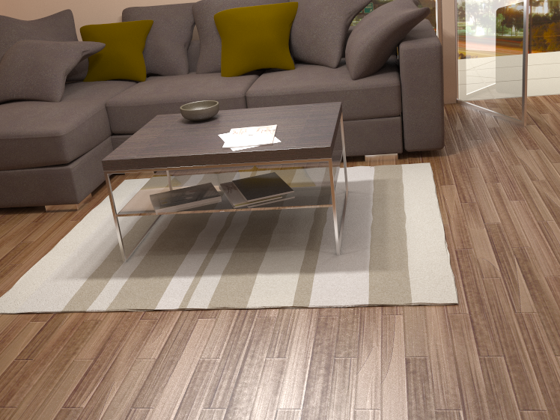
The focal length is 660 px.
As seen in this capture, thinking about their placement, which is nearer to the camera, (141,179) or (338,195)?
(338,195)

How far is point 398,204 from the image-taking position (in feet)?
12.2

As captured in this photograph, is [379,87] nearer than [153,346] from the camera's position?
No

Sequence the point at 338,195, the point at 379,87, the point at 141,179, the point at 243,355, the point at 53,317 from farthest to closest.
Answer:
the point at 141,179
the point at 379,87
the point at 338,195
the point at 53,317
the point at 243,355

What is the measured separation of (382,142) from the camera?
440 cm

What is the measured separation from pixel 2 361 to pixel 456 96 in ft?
14.0

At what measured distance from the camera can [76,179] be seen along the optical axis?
415 centimetres

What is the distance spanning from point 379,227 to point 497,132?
181cm

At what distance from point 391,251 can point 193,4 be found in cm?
298

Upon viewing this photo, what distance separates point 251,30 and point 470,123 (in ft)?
5.92

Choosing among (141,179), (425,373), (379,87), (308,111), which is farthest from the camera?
(141,179)

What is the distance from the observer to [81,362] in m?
2.62

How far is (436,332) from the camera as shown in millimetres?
2542

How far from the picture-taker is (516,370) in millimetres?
2277

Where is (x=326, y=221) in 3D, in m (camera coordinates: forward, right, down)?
(3.60, 0.25, 0.06)

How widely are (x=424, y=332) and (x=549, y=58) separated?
5343mm

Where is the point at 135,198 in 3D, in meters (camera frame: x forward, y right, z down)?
(3.50, -0.76, -0.06)

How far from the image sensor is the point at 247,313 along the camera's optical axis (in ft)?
9.27

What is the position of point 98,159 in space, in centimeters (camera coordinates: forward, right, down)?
(446, -122, -34)

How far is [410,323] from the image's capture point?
2.61m

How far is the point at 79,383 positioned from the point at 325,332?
945 millimetres

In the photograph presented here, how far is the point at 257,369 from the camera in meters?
2.45

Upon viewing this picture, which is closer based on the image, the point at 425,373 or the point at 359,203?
the point at 425,373
